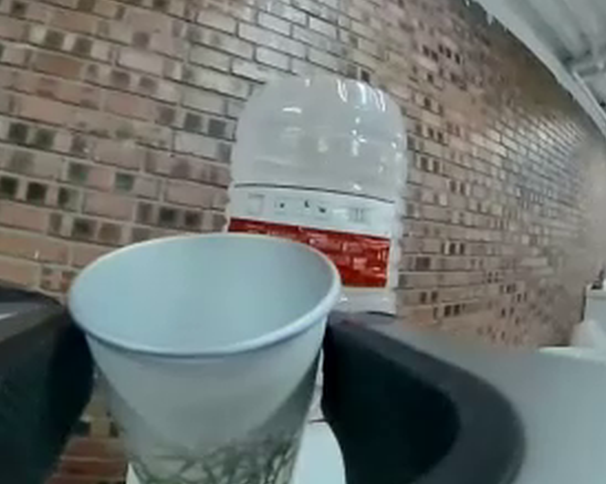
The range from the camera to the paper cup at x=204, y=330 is 0.102 m.
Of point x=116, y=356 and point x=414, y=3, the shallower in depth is point x=116, y=356.
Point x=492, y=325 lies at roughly 1.608 m from the camera.
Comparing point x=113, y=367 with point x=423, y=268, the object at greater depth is point x=423, y=268.
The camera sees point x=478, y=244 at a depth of 1.473 m.
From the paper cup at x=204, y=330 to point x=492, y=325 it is 1.808 m.
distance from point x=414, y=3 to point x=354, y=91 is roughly 1.250 m
